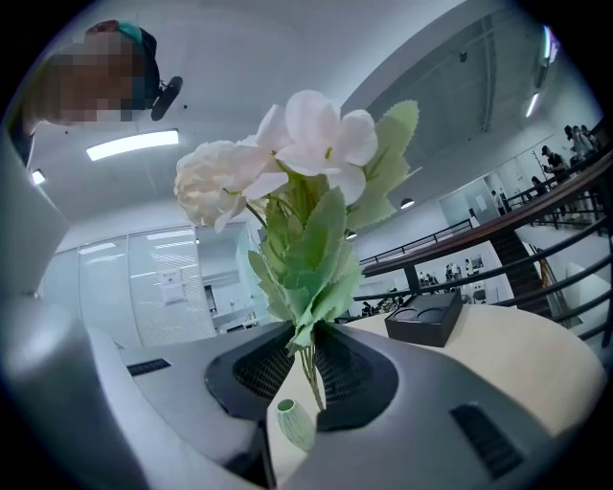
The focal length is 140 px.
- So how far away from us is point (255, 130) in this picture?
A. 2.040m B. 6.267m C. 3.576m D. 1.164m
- A. 2.040m
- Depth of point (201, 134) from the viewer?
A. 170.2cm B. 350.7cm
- A. 170.2cm
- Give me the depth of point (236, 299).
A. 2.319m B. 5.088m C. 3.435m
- C. 3.435m
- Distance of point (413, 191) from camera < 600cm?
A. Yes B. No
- A. Yes
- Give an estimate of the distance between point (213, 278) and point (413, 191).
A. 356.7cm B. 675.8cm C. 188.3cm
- B. 675.8cm
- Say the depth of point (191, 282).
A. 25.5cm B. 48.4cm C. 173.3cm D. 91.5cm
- C. 173.3cm
